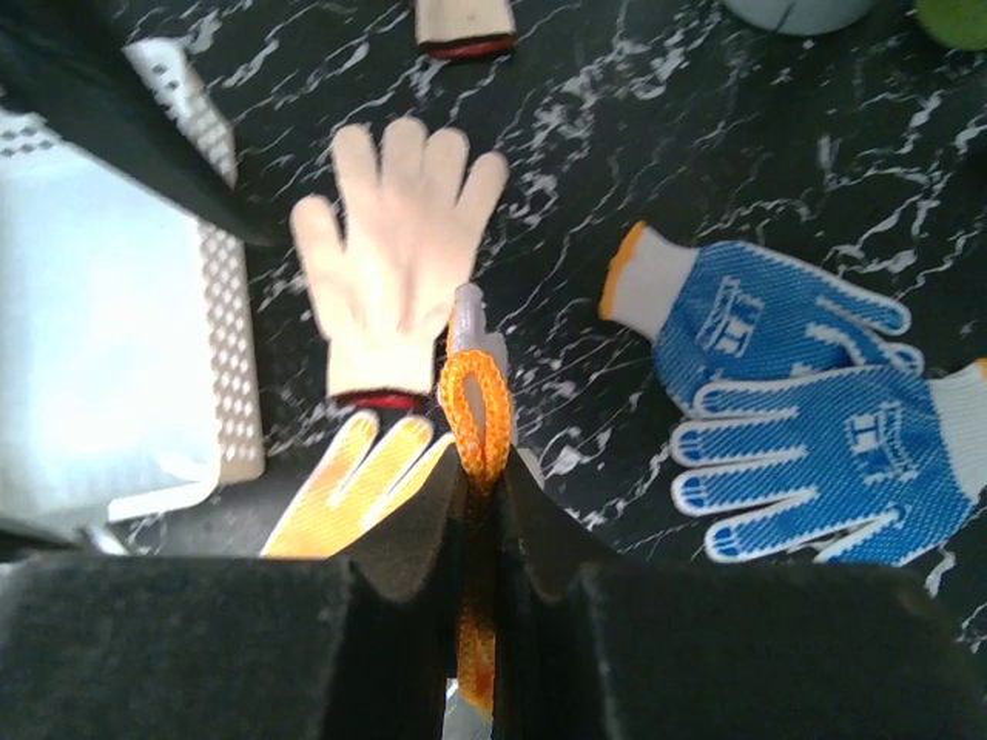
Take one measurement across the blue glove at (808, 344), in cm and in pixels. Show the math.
Physical span ≈ 21.7 cm
Endpoints: (600, 306), (921, 365)
Span in the image = √((921 - 600)² + (365 - 306)²) = 326 px
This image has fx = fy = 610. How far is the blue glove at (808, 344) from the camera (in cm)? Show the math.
Distance = focal length × physical span / span in the image = 610 × 21.7 / 326 = 40.6 cm
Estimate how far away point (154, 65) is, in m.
0.39
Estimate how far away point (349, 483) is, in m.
0.41
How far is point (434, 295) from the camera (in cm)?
42.4
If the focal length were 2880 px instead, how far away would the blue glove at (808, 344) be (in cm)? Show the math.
Distance = focal length × physical span / span in the image = 2880 × 21.7 / 326 = 191.7 cm
